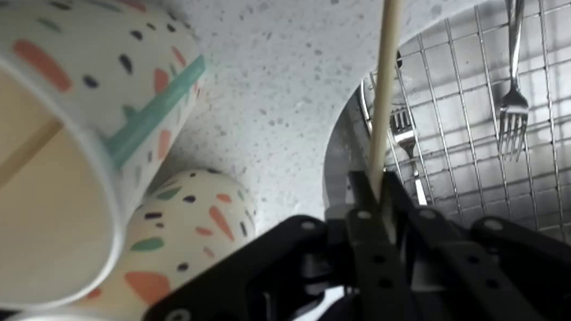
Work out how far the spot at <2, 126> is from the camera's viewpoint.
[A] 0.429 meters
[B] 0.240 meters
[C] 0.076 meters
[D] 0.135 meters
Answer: D
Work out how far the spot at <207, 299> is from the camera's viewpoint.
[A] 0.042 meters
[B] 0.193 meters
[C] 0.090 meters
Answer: C
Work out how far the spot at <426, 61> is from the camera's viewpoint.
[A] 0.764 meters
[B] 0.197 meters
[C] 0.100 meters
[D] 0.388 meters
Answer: D
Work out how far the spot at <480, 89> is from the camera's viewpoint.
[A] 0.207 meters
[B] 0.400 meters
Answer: B
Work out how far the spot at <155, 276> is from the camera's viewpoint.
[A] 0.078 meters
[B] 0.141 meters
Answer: B
